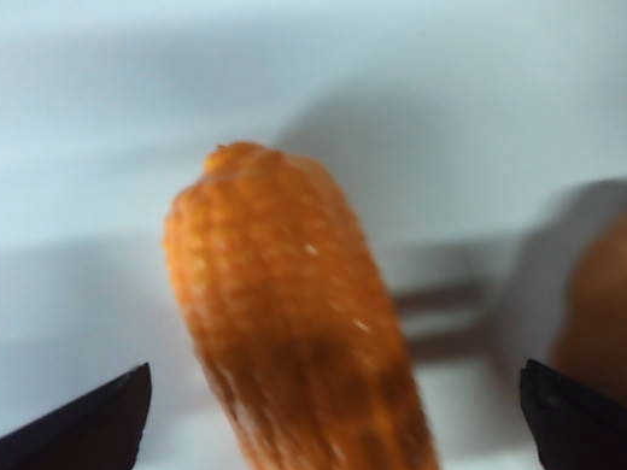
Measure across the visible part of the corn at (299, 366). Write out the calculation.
True size ~ 4.2 cm
Edge pixels: (217, 397), (399, 329)
Size in the image = sqrt((399 - 217)**2 + (397 - 329)**2) = 194 px
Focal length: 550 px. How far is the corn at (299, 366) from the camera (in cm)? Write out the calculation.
Distance from the camera = focal length * true size / size in the image = 550 * 4.2 / 194 = 11.9 cm
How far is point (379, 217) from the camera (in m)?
0.173
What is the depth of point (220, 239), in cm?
11.1
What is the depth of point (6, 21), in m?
0.165
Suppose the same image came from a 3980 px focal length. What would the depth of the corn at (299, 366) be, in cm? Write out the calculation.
Distance from the camera = focal length * true size / size in the image = 3980 * 4.2 / 194 = 86.2 cm
